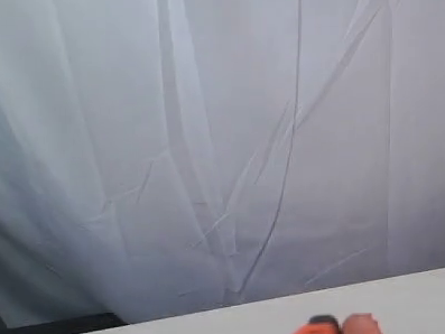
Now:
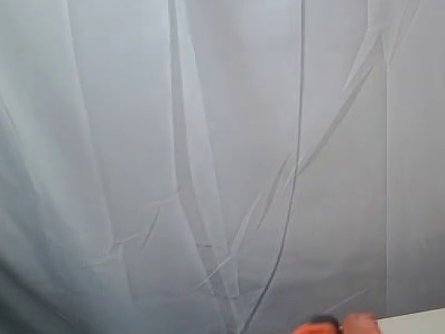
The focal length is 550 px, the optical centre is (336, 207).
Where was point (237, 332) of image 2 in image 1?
[235, 290]
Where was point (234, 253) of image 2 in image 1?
[231, 211]
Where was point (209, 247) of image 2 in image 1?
[204, 204]
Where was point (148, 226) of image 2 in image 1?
[140, 183]
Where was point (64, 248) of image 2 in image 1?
[54, 205]
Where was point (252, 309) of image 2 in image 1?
[250, 267]
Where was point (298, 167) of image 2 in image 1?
[296, 122]
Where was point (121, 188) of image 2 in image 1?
[111, 144]
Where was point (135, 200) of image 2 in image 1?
[125, 155]
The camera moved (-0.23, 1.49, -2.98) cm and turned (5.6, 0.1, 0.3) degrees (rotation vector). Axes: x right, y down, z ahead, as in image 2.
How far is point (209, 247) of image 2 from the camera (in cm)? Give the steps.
Match in image 1: (204, 204)
Lens distortion: small
Corrected for the turn = (204, 204) rotated by (-5.6, -0.1, -0.3) degrees = (203, 259)
Disparity in y = 259 - 247 = 12 px
Pixels from centre = 259 - 207 = 52 px
Depth = (focal length * move down - pixels from centre * move ahead) / disparity = (550 * 1.49 - 52 * (-2.98)) / 12 = (819.5 - (-154.96)) / 12 = 974.46 / 12 = 81.2 cm
